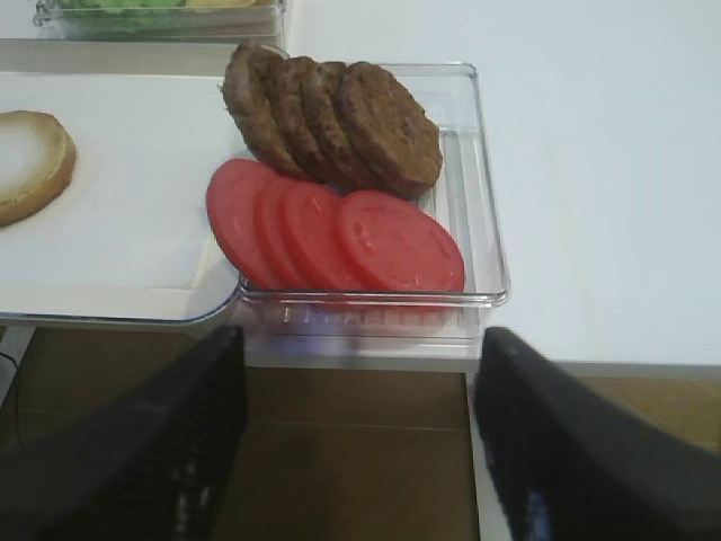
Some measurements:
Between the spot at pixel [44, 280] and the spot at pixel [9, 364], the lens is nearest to the spot at pixel [44, 280].
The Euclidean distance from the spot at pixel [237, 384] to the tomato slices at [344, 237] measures seven inches.
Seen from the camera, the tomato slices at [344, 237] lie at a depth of eleven inches.
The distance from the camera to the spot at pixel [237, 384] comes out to four inches.
